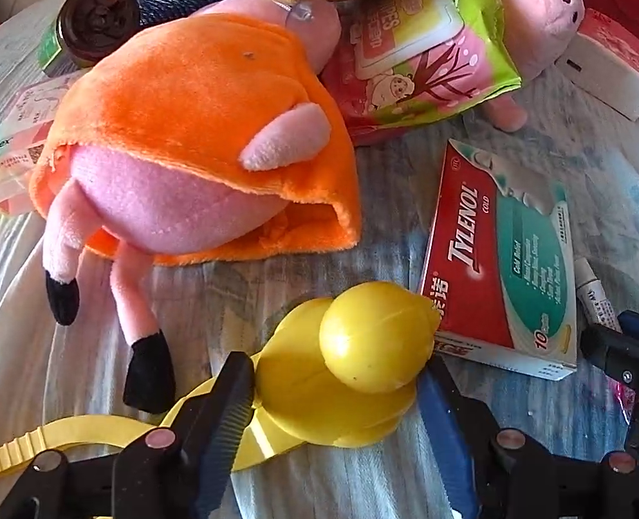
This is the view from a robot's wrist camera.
Input: How far off is point (269, 357) from whoever took this picture (cm)? Digits only.
Output: 11.3
Input: How much farther off is point (97, 445) than point (487, 496) (cm)? Digits only.
Output: 5.9
Input: In three-dimensional space, how far apart are point (370, 431) and point (253, 444) (cm)? Digits only.
Output: 3.9
Input: How far is it from point (487, 496) over to point (139, 374) (cm)? Digits only.
Output: 11.7
